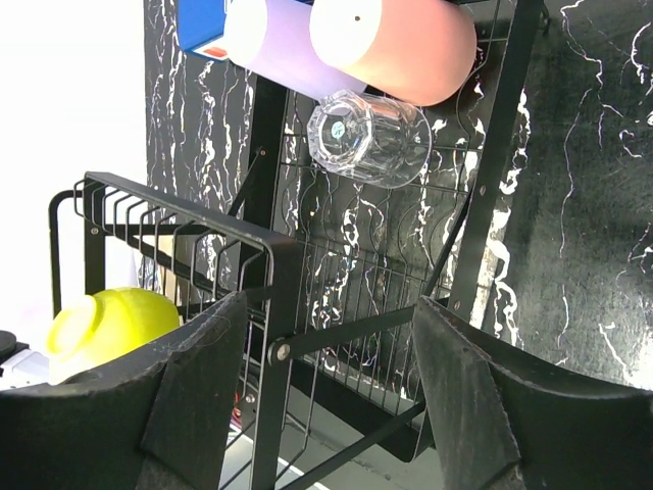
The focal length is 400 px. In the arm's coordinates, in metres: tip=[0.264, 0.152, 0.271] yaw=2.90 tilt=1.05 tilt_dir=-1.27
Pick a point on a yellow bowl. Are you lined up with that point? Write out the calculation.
Yellow bowl: pixel (109, 324)
Where the gripper would land if it went straight down: (533, 262)
Error right in the picture: about -0.228 m
Error up in the picture: about -0.042 m
Picture right, in the arm's axes = (cos(yaw), sin(yaw)) = (cos(2.90), sin(2.90)) = (-0.971, 0.239)
Picture up, in the arm's axes = (-sin(yaw), cos(yaw)) = (-0.239, -0.971)
Move = error right * picture right + error up * picture up = -0.228 * (-0.971, 0.239) + (-0.042) * (-0.239, -0.971) = (0.231, -0.014) m
New position = tip + move = (0.264, 0.152) + (0.231, -0.014) = (0.495, 0.138) m
Distance to move = sqrt(0.231^2 + (-0.014)^2) = 0.231 m
Lined up (within 0.02 m)? 0.231 >= 0.02, so no
